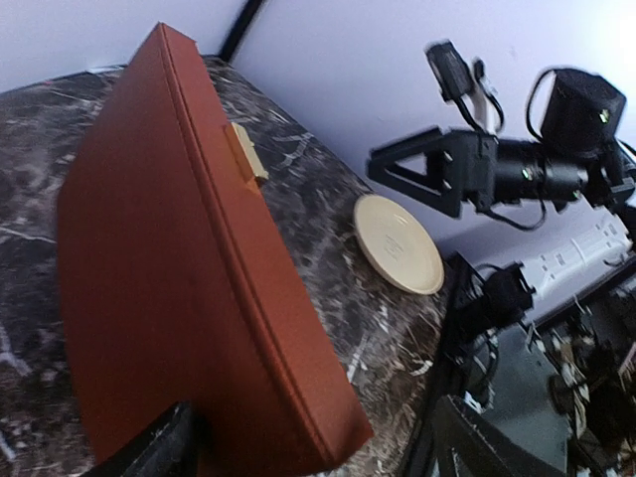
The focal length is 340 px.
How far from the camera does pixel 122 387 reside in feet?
0.427

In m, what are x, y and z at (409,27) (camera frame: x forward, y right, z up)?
(0.555, 0.195, 0.413)

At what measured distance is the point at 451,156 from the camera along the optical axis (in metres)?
0.228

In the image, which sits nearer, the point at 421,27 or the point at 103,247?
the point at 103,247

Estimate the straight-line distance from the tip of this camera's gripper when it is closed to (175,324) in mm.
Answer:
55

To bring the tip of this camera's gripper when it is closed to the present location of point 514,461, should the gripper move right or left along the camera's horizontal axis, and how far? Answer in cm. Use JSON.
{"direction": "right", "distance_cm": 4.3}

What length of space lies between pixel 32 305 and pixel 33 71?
38.3 cm

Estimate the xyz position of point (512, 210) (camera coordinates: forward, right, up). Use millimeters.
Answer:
(625, 423, 62)

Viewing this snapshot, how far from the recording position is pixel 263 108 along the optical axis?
636 millimetres

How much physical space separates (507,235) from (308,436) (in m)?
0.730

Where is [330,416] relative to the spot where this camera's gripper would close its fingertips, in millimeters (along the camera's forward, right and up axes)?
(-15, 3, 10)

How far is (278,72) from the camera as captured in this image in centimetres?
72.4

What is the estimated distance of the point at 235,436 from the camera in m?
0.083

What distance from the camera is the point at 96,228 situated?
0.545ft

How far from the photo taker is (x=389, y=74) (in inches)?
24.34

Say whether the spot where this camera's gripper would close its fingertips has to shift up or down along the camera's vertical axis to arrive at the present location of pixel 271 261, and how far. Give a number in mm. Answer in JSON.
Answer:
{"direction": "up", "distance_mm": 48}

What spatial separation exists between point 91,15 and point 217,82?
28.3 cm

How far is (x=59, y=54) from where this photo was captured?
37.7 cm

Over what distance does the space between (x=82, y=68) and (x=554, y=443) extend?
117.3 centimetres

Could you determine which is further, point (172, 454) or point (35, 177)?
point (35, 177)

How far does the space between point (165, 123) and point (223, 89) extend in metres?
0.540

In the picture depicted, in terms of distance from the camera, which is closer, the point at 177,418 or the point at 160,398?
the point at 177,418

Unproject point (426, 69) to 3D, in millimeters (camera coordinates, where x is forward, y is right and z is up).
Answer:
(579, 227, 331)

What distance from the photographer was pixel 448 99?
25.9 cm

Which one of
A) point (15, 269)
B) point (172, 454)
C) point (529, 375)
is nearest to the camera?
point (172, 454)

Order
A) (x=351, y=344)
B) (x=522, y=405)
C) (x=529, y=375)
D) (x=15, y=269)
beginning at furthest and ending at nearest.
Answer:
(x=529, y=375)
(x=522, y=405)
(x=351, y=344)
(x=15, y=269)

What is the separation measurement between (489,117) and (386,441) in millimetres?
353
